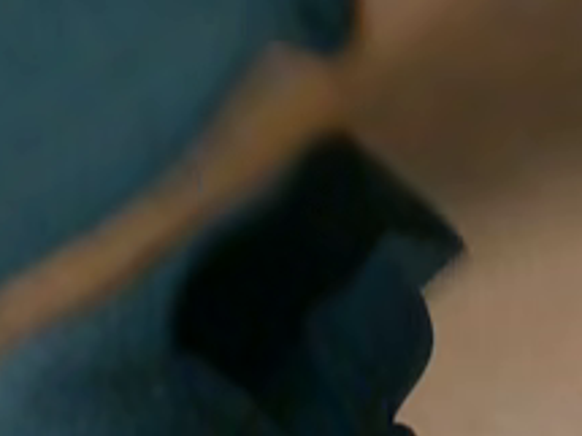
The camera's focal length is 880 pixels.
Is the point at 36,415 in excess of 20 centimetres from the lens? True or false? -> True.
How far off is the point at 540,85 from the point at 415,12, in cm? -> 4.4 centimetres.
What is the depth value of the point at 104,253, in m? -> 0.289 metres.
